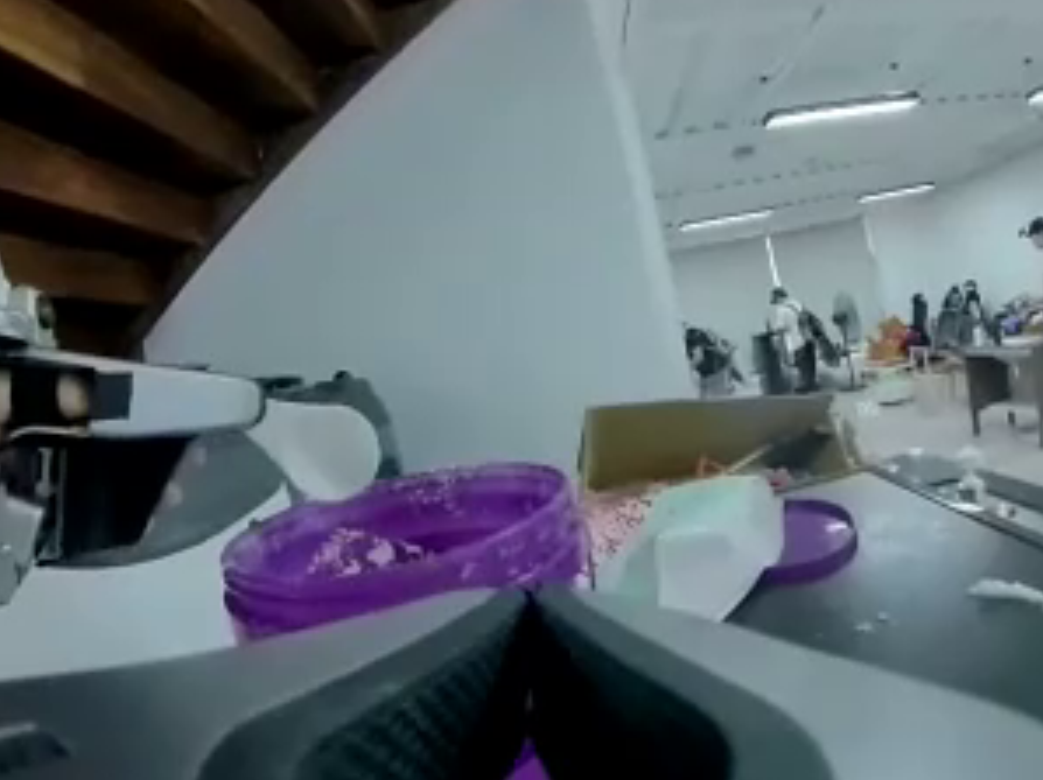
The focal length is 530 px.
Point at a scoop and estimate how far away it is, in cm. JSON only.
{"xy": [323, 445], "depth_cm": 24.7}
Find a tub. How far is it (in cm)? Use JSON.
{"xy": [404, 543], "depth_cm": 28.9}
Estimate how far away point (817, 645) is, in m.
0.293
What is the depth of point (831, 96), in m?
3.359
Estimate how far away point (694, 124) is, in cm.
367.6
